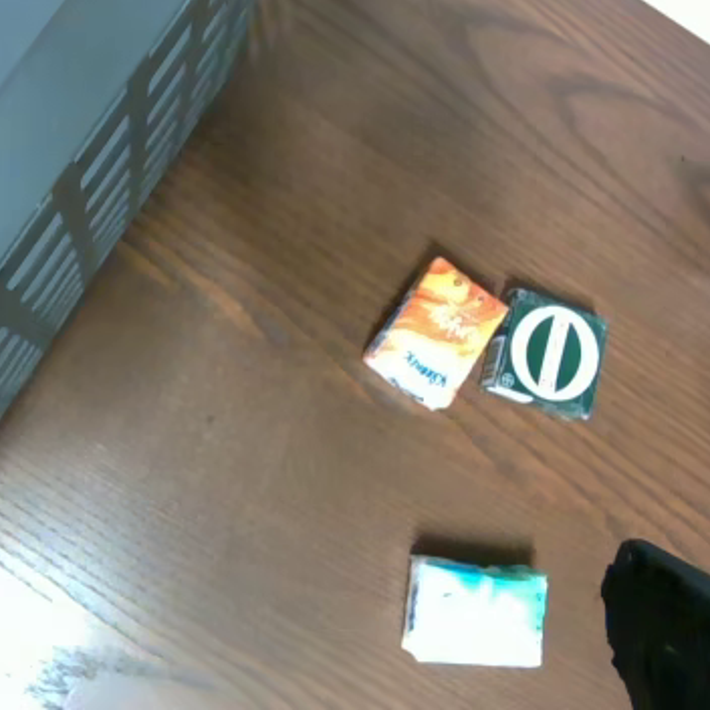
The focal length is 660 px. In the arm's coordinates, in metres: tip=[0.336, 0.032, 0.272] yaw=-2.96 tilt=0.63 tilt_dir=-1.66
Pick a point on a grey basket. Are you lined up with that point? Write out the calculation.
Grey basket: pixel (17, 178)
Spot straight below the gripper: (185, 482)
Gap right in the image ≈ -0.058 m
Gap up in the image ≈ 0.090 m
Image right, in the arm's axes = (cos(yaw), sin(yaw)) = (cos(-2.96), sin(-2.96)) = (-0.984, -0.181)
Image up, in the arm's axes = (-sin(yaw), cos(yaw)) = (0.181, -0.984)
Move = gap right × image right + gap up × image up = -0.058 × (-0.984, -0.181) + 0.090 × (0.181, -0.984) = (0.073, -0.078) m
Goal = tip + move = (0.336, 0.032) + (0.073, -0.078) = (0.409, -0.046) m
Length of the move = √(0.073² + (-0.078)²) = 0.107 m
Lined up (within 0.02 m)? 0.107 ≥ 0.02, so no
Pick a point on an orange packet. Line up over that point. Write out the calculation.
Orange packet: pixel (436, 333)
Spot straight below the gripper: (185, 482)
Gap right in the image ≈ 0.135 m
Gap up in the image ≈ 0.084 m
Image right, in the arm's axes = (cos(yaw), sin(yaw)) = (cos(-2.96), sin(-2.96)) = (-0.984, -0.181)
Image up, in the arm's axes = (-sin(yaw), cos(yaw)) = (0.181, -0.984)
Move = gap right × image right + gap up × image up = 0.135 × (-0.984, -0.181) + 0.084 × (0.181, -0.984) = (-0.118, -0.107) m
Goal = tip + move = (0.336, 0.032) + (-0.118, -0.107) = (0.218, -0.075) m
Length of the move = √((-0.118)² + (-0.107)²) = 0.159 m
Lined up before the move (within 0.02 m)? 0.159 ≥ 0.02, so no
